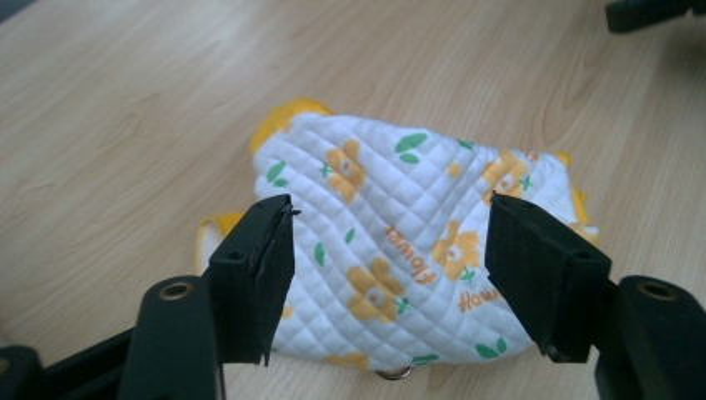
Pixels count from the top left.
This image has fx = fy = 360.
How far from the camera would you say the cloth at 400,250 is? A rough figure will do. 16 cm.
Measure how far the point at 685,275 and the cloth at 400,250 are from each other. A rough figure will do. 18 cm.
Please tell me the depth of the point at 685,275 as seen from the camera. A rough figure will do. 21 cm.
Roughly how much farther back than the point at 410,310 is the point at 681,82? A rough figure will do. 11 cm.
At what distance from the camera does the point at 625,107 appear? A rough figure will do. 27 cm.
